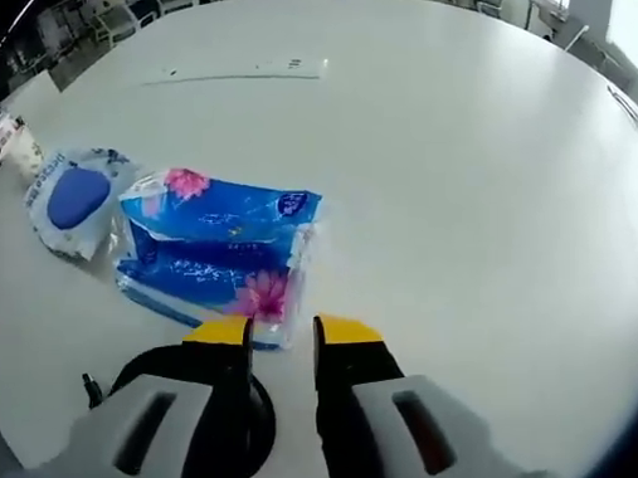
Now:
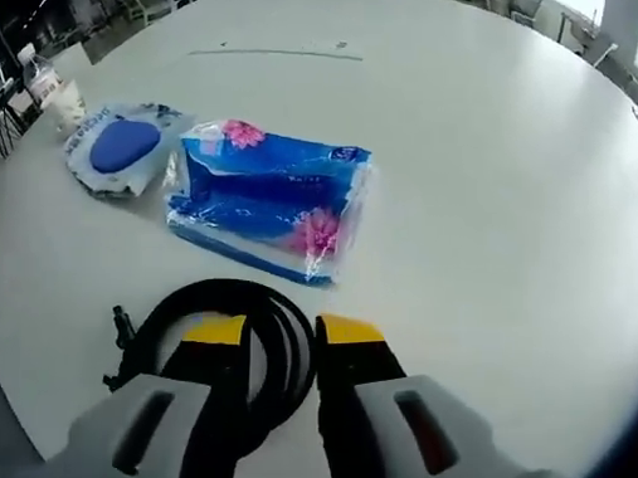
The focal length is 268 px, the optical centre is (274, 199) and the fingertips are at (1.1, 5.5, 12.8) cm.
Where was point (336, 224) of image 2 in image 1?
[283, 285]
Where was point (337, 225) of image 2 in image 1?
[285, 286]
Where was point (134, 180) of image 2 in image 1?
[84, 242]
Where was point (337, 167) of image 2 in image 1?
[277, 232]
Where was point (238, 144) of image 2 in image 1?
[182, 194]
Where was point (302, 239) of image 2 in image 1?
[248, 306]
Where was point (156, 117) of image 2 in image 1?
[106, 164]
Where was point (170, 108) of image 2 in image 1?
[119, 154]
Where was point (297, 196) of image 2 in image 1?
[240, 261]
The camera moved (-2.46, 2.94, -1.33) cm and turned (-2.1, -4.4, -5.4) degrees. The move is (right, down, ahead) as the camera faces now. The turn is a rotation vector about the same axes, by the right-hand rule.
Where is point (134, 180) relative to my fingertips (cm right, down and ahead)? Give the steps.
In image 1: (84, 242)
Lens distortion: too large to triangulate
Estimated depth ≈ 19.4 cm
Right of the camera ≈ -11.3 cm
Down from the camera ≈ -1.5 cm
Offset = (right, down, depth) - fingertips = (-11.3, -1.5, 19.4) - (1.1, 5.5, 12.8) = (-12.4, -7.0, 6.6) cm
Between the fingers? no
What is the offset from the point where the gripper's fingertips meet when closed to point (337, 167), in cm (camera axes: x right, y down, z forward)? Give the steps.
In image 1: (277, 232)
Lens distortion: small
With the camera's turn undone = (277, 232) rotated by (2.1, 4.4, 5.4) degrees = (295, 223)
Disparity in y = 223 - 167 = 56 px
Pixels from centre = 223 - 199 = 24 px
Depth = (focal length · move down - pixels from centre · move ahead) / disparity = (268 · 2.94 - 24 · (-1.33)) / 56 = (787.92 - (-31.92)) / 56 = 819.84 / 56 = 14.6 cm
Right of the camera = (x - centre x) · depth / focal length = (337 - 274) · 14.6 / 268 = 3.4 cm
Down from the camera = (y - centre y) · depth / focal length = (167 - 199) · 14.6 / 268 = -1.7 cm
Offset = (right, down, depth) - fingertips = (3.4, -1.7, 14.6) - (1.1, 5.5, 12.8) = (2.3, -7.2, 1.8) cm
Between the fingers? no
